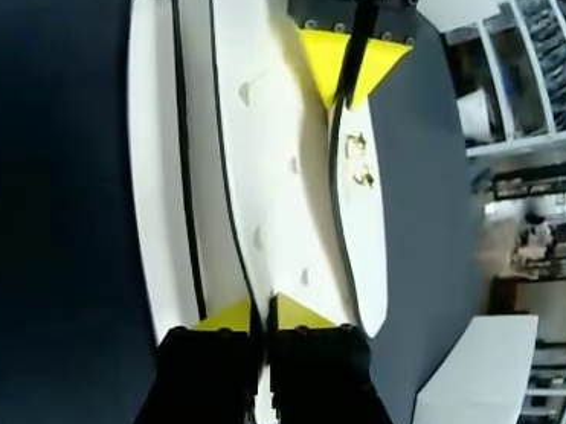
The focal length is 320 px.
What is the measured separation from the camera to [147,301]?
13.9 centimetres

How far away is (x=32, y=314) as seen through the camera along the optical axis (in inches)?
3.96

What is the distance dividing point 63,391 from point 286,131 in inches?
6.12

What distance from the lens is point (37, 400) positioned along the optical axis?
0.095m

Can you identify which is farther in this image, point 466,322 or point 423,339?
point 466,322

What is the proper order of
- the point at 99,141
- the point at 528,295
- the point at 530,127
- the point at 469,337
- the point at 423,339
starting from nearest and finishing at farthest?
the point at 99,141, the point at 423,339, the point at 469,337, the point at 530,127, the point at 528,295

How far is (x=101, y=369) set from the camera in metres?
0.119

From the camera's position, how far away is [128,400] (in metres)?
0.126

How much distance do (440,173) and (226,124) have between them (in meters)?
0.395

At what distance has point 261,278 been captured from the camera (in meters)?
0.114

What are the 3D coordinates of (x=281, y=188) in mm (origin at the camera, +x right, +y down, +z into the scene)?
(-1, -9, 127)

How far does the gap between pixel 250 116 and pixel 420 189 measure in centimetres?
29.7

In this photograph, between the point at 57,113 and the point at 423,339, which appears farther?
the point at 423,339

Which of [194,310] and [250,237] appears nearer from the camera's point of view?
[250,237]

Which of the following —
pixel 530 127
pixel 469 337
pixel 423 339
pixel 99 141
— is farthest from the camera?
pixel 530 127

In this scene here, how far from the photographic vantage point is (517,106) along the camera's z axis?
2.140 metres

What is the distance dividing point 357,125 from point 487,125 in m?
2.422

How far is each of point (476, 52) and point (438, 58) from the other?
2694mm

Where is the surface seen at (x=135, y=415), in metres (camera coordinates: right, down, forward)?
(-0.071, 0.105, 0.127)

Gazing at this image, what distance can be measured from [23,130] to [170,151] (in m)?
0.069

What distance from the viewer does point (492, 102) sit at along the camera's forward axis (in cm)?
213.4

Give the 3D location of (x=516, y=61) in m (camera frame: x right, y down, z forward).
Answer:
(2.096, -1.230, 2.071)

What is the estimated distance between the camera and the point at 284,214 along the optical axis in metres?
0.129
